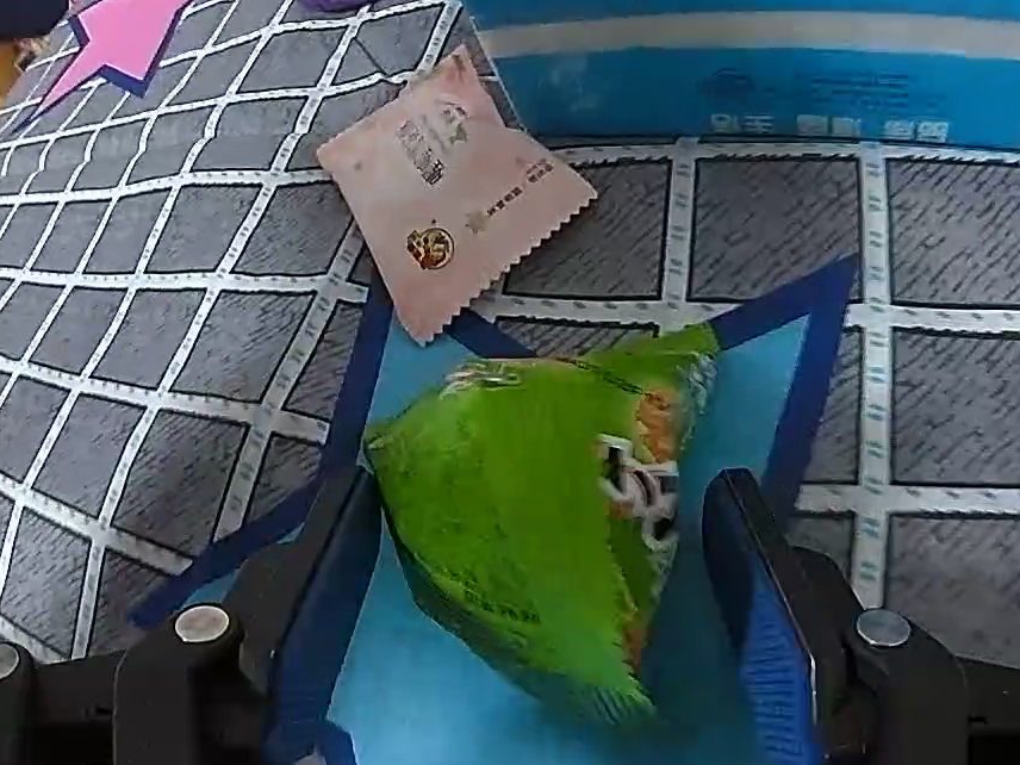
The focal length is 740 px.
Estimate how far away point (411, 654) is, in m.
0.121
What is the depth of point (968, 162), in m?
0.139
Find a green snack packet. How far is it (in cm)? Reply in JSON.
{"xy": [529, 483], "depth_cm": 9.4}
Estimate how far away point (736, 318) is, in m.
0.145
